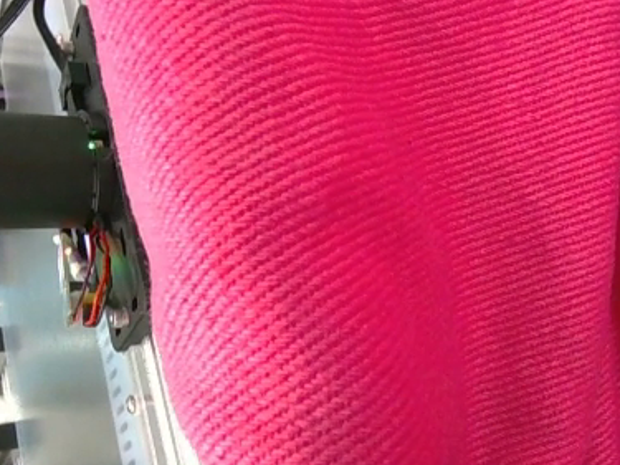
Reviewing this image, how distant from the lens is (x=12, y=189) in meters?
0.345

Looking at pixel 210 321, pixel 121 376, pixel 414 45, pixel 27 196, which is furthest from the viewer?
pixel 121 376

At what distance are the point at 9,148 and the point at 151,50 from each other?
11.70 inches

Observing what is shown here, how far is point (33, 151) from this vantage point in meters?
0.349

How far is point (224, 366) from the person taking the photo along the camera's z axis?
2.80 inches

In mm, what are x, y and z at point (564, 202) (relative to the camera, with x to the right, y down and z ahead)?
(43, -5, 106)

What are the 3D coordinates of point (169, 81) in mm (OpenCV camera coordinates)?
(-16, -17, 78)

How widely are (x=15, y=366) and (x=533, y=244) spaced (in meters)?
0.713

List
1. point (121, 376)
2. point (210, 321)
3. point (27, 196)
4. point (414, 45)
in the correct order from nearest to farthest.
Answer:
point (210, 321) < point (414, 45) < point (27, 196) < point (121, 376)

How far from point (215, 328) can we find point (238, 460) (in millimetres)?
15

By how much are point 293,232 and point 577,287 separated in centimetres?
5.8

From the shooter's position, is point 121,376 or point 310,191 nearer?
point 310,191

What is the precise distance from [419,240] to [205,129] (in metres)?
0.030

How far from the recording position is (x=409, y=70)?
0.328 feet

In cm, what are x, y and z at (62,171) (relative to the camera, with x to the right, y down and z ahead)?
(-12.9, -3.1, 35.5)

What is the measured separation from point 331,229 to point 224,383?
0.068ft

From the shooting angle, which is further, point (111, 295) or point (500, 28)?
point (111, 295)

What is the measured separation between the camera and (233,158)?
7.4cm

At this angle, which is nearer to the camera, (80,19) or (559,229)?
(559,229)

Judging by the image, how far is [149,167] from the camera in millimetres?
80

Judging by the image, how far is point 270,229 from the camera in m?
0.073

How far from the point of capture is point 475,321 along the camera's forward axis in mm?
102

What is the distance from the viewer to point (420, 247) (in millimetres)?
85
